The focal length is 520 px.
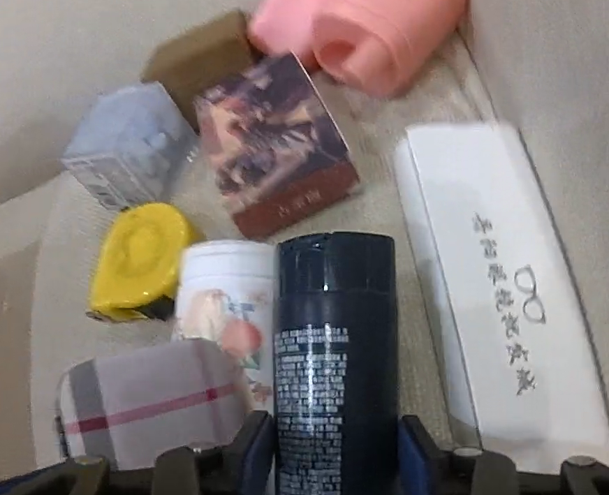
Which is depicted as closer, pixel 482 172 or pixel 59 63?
pixel 482 172

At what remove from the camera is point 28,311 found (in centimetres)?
27.5

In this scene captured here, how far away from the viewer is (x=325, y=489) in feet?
0.372

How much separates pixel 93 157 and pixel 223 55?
0.280 feet

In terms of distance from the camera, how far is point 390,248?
0.432 ft

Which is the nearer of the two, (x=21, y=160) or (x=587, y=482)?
(x=587, y=482)

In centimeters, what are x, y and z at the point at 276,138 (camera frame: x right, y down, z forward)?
(-1.2, -4.8, 22.4)

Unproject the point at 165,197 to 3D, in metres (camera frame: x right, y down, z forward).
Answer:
(-0.072, -0.026, 0.261)

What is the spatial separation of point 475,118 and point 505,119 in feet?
0.059

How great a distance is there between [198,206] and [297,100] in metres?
0.072

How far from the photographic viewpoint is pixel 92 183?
25.8 cm

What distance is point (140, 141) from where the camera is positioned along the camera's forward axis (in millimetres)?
246

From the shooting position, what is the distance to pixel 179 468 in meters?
0.085

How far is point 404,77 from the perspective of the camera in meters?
0.232

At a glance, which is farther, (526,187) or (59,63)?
(59,63)

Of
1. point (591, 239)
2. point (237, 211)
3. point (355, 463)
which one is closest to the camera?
point (355, 463)

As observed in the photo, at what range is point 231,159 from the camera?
0.229m

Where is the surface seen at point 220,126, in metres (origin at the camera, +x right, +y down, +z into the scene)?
(-0.041, -0.059, 0.244)

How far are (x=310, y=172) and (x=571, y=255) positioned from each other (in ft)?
0.346

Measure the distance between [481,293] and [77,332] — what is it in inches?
7.89

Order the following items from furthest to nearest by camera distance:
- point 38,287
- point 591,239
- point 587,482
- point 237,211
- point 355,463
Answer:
point 38,287
point 237,211
point 591,239
point 355,463
point 587,482

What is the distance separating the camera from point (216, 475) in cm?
9.3

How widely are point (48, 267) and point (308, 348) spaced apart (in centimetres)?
22.3
